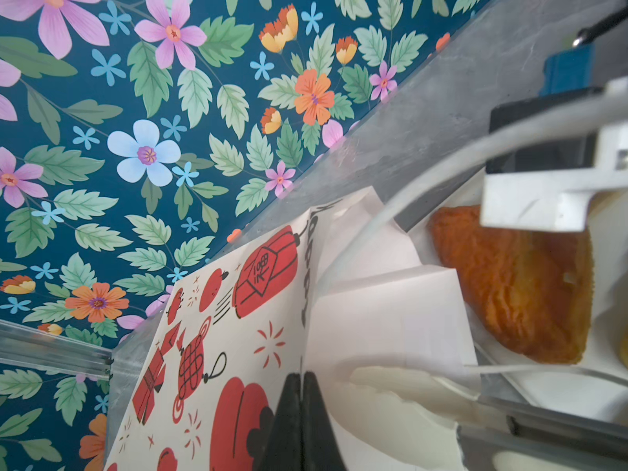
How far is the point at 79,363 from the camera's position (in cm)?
45.2

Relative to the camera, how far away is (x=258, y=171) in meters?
0.453

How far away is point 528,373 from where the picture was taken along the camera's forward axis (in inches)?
8.04

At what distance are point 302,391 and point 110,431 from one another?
481 millimetres

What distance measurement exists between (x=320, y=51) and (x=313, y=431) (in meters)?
0.458

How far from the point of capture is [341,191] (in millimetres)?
400

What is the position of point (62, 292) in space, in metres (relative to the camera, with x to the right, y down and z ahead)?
(-0.403, 0.085, 0.403)

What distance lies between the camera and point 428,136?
376 mm

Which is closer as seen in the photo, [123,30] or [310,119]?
[123,30]

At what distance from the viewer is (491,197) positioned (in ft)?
0.351

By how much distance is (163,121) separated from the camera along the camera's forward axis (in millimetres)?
355

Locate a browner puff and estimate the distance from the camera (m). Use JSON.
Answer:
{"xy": [513, 285], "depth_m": 0.196}

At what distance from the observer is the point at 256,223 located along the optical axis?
48.1 centimetres

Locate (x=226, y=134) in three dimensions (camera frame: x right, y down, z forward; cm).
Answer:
(-13.5, -14.4, 40.1)

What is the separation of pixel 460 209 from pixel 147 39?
15.39 inches

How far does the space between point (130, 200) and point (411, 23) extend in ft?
1.715

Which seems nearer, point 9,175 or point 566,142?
point 566,142

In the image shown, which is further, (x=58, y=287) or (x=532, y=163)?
(x=58, y=287)
